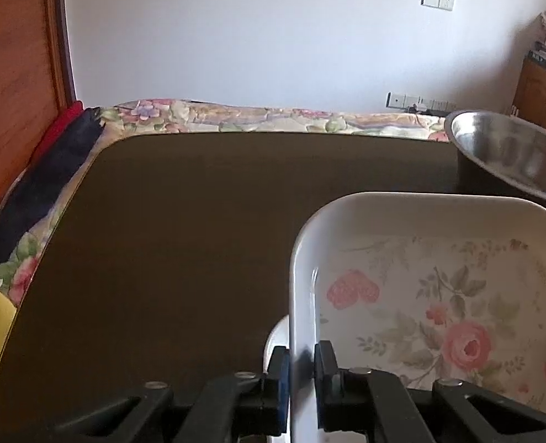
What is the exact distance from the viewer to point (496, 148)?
39.7 centimetres

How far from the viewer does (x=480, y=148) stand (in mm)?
396

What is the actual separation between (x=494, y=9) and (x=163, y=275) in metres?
2.15

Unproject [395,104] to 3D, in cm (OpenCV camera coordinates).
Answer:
(63.1, -63.0, 204.0)

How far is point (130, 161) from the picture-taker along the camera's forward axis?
40.0 cm

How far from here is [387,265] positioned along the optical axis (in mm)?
186

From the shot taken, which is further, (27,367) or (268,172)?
(268,172)

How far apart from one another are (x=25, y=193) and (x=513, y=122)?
90.7cm

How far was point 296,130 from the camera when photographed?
125.5 centimetres

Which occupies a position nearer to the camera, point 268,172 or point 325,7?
point 268,172

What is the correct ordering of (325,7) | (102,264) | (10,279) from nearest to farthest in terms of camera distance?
(102,264) → (10,279) → (325,7)

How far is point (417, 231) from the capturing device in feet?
0.62

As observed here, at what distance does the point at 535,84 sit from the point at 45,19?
83.47 inches

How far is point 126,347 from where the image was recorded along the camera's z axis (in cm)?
23.1

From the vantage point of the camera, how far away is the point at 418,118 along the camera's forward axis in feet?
4.36

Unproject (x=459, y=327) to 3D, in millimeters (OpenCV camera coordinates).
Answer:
(86, 48, 170)

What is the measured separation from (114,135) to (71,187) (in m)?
0.32

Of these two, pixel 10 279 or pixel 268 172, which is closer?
pixel 268 172

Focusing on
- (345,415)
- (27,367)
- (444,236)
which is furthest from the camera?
(27,367)

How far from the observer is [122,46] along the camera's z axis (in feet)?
6.08

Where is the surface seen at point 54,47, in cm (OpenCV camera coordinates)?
(-61.1, -49.6, 95.2)

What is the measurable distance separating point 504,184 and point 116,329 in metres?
0.32

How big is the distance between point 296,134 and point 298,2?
161.7cm
